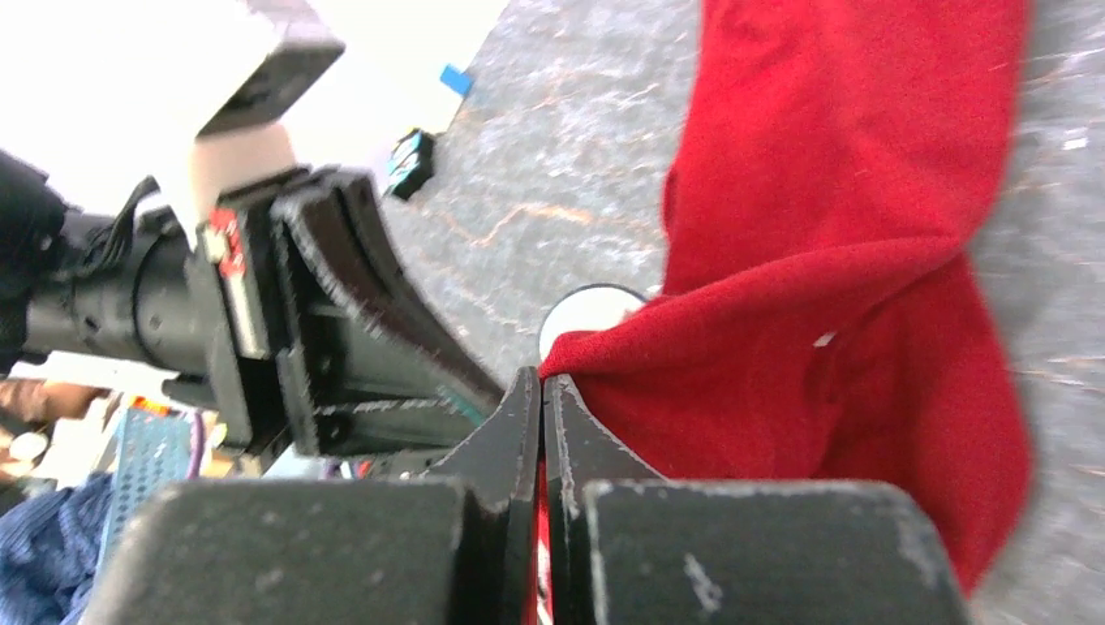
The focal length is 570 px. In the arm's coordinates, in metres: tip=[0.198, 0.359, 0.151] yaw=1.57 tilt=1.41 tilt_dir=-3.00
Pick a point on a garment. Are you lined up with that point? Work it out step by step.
Garment: pixel (807, 361)
Going straight down, the gripper lands at: (761, 463)
Gap right in the image: about 0.037 m
Gap up in the image: about 0.027 m
Image right, in the arm's axes = (cos(yaw), sin(yaw)) = (cos(1.57), sin(1.57)) = (0.001, 1.000)
Image up, in the arm's axes = (-sin(yaw), cos(yaw)) = (-1.000, 0.001)
Move = gap right * image right + gap up * image up = 0.037 * (0.001, 1.000) + 0.027 * (-1.000, 0.001) = (-0.027, 0.037) m
Target = tip + move = (0.198, 0.359) + (-0.027, 0.037) = (0.171, 0.396) m
Distance to move = sqrt((-0.027)^2 + 0.037^2) = 0.046 m
Lined up (within 0.02 m)? 0.046 >= 0.02, so no
